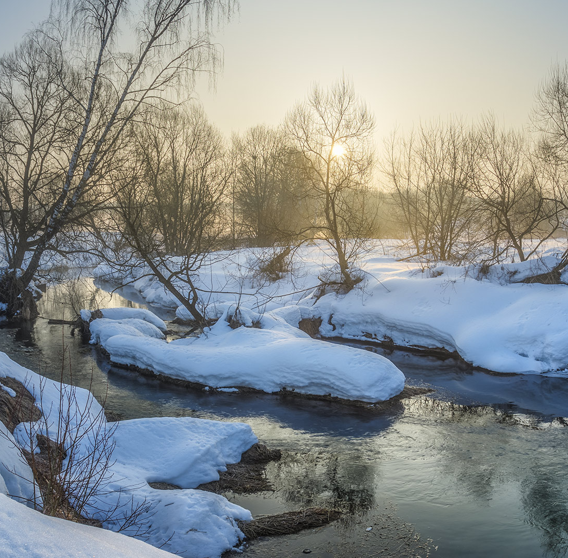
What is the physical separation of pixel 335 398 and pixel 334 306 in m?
8.45

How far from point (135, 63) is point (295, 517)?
10.0m

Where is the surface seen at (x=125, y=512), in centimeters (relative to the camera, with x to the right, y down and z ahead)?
(-175, 258, 645)

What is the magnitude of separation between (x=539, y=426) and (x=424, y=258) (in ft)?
61.4

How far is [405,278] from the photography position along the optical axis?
70.6 ft

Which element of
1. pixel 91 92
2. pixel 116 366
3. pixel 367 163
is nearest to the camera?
pixel 91 92

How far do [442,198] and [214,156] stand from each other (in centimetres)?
1257

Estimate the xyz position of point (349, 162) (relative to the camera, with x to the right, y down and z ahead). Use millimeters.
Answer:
(2524, -4532, 20990)

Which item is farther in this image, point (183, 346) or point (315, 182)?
point (315, 182)

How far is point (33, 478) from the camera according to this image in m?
5.58

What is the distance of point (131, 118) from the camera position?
1234 cm

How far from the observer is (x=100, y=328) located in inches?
709

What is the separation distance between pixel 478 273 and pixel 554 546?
14.1 metres

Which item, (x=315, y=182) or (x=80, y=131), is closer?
(x=80, y=131)

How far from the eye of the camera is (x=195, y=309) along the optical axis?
1789 centimetres

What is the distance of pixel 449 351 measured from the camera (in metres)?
18.3

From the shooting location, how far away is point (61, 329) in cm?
2079

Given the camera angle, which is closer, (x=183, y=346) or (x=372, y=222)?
(x=183, y=346)

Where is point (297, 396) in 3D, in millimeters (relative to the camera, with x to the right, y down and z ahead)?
(335, 2823, 13587)

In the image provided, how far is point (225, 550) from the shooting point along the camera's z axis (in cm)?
675

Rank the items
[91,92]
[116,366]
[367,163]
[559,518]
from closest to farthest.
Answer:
[559,518]
[91,92]
[116,366]
[367,163]

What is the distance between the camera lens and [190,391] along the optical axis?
14039 mm

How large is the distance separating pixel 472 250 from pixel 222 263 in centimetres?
1616
